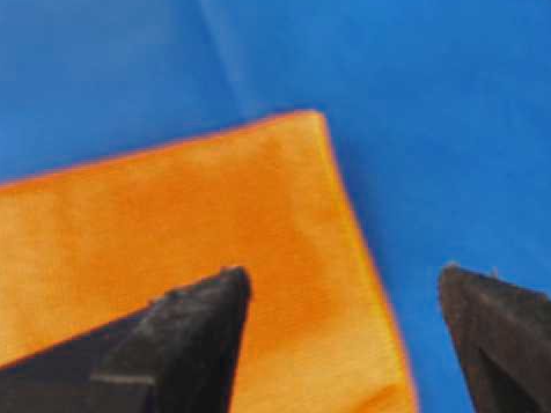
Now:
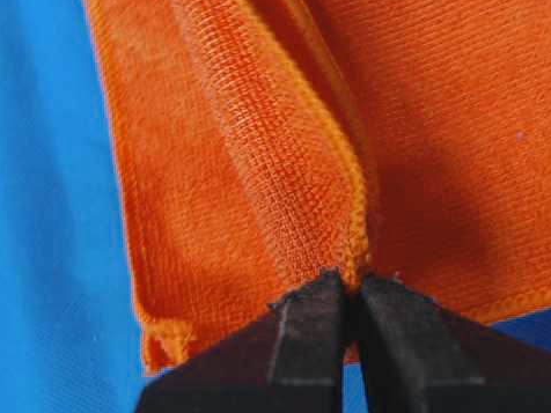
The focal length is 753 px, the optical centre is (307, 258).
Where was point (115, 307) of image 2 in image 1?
out of view
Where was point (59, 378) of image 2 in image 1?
out of view
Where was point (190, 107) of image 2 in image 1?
out of view
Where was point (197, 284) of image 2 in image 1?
out of view
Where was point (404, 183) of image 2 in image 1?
out of view
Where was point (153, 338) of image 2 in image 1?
out of view
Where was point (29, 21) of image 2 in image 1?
out of view
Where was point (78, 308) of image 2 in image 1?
out of view
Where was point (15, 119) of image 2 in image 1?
out of view
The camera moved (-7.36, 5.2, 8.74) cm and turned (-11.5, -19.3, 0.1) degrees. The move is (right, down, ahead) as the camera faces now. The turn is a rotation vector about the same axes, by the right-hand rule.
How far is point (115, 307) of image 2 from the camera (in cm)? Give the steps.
Same point in image 1: out of view, so can't triangulate
Depth ≈ 22.5 cm
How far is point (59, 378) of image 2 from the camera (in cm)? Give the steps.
Same point in image 1: out of view, so can't triangulate
Depth ≈ 22.5 cm
